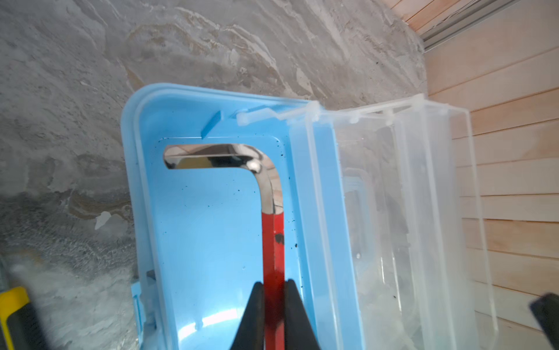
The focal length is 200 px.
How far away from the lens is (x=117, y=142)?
5.97 inches

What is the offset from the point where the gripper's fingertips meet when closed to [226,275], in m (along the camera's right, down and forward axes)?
(-0.044, 0.033, 0.091)

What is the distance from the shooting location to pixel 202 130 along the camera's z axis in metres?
0.168

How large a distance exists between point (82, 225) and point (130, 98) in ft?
0.328

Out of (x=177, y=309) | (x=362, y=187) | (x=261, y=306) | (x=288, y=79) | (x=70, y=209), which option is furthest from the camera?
(x=362, y=187)

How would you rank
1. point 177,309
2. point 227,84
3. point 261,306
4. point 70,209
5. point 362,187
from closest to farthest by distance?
point 261,306, point 70,209, point 177,309, point 227,84, point 362,187

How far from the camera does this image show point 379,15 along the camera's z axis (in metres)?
0.389

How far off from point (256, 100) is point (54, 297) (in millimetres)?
181

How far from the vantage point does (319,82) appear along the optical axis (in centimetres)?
27.9

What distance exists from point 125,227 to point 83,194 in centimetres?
3.5

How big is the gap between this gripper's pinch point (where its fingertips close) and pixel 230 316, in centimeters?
12.0

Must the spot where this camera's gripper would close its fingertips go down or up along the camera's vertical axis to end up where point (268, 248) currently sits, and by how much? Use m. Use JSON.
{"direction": "up", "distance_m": 0.023}

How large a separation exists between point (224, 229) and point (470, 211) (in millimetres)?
601

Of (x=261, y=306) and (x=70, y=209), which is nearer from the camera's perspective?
(x=261, y=306)

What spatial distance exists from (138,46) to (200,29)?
61 mm

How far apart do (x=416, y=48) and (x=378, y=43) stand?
0.177 m

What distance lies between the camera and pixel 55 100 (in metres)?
0.135

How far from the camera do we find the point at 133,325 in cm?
14.9

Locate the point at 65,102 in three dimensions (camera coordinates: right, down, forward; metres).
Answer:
(-0.147, -0.052, 0.138)

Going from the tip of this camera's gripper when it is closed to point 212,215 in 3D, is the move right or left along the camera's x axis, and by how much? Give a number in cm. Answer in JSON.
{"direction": "left", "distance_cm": 5.7}

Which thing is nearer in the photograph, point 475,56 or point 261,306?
point 261,306

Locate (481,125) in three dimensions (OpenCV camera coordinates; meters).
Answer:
(0.493, -0.122, 0.464)

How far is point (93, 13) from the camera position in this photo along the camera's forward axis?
0.150 m

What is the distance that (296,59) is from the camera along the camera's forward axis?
258 millimetres

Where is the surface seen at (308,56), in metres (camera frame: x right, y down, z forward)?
(0.048, -0.161, 0.271)

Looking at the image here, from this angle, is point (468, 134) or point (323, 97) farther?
point (468, 134)

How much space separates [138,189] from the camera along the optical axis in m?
0.098
